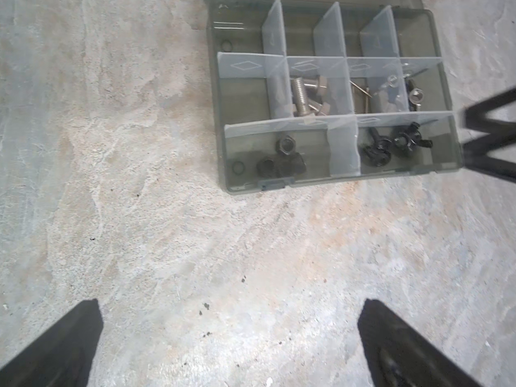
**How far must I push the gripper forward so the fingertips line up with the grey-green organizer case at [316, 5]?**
about 30.5 cm

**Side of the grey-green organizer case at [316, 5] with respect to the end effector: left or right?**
right

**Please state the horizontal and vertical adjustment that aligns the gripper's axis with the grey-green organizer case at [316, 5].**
right: 10.7 cm / up: 8.9 cm

